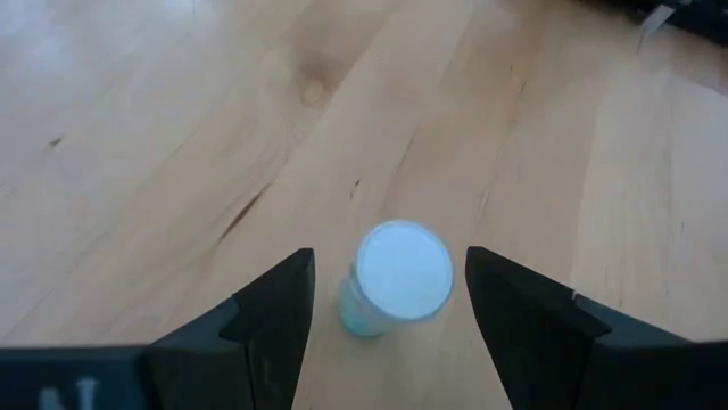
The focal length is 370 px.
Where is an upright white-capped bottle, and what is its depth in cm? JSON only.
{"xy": [400, 277], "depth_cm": 9.8}
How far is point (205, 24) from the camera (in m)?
0.21
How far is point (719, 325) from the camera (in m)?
0.17
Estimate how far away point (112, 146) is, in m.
0.17
